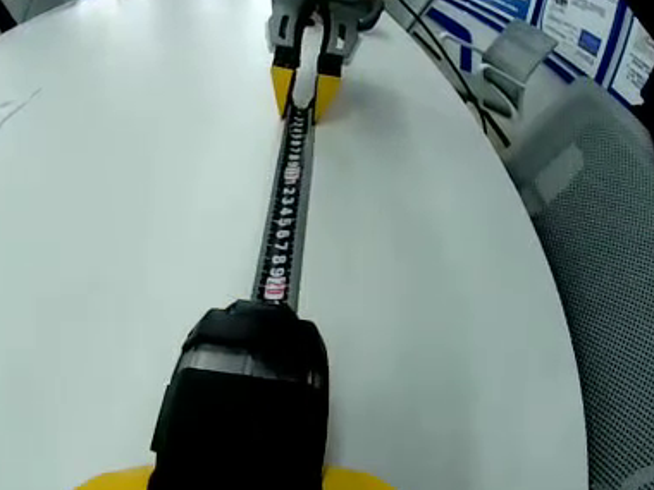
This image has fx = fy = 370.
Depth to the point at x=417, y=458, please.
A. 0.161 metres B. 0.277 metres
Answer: A.
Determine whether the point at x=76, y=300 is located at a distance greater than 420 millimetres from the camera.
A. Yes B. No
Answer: B.
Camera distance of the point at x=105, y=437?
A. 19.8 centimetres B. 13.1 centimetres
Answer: B.
